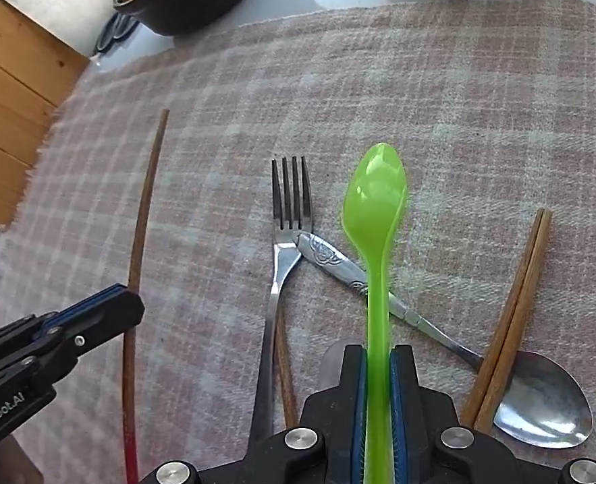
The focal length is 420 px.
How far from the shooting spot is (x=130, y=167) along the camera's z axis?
0.333 meters

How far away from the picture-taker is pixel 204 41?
349mm

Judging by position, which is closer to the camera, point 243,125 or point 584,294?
point 584,294

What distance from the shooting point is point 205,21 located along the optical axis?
359 millimetres

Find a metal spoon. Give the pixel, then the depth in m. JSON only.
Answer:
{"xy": [542, 406], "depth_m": 0.128}

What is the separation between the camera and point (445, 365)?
0.527 feet

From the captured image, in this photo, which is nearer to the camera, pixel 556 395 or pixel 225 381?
pixel 556 395

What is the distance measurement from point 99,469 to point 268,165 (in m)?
0.249

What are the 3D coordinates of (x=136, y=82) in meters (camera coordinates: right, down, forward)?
(-0.175, -0.164, 0.391)

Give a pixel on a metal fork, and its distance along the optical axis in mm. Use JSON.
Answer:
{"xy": [285, 234], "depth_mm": 224}

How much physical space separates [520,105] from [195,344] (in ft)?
0.723

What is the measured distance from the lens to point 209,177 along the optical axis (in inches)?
10.72

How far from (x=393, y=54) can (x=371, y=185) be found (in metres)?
0.143

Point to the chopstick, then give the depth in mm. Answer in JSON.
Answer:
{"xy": [140, 233], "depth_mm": 285}

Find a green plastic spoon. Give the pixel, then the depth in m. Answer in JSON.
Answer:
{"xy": [376, 207], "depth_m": 0.127}

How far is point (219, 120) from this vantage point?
289mm

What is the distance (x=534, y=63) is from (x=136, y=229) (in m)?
0.281

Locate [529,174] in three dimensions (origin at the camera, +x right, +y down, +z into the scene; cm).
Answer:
(10.4, -3.2, 16.7)

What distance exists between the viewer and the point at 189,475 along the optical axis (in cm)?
7.0

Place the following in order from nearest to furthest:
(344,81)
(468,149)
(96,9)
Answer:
(468,149) < (344,81) < (96,9)

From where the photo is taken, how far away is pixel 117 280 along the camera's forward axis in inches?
11.49
